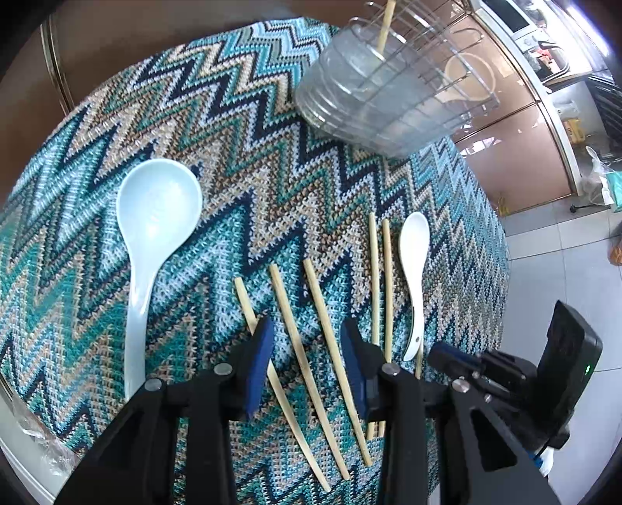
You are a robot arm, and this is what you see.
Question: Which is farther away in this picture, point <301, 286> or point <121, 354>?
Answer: Point <301, 286>

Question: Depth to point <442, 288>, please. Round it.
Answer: 23cm

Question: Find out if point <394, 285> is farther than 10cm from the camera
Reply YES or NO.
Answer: YES

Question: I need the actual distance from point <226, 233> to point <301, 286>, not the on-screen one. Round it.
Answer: 6cm

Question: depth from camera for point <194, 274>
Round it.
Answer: 13cm

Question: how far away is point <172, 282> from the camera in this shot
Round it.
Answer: 12cm

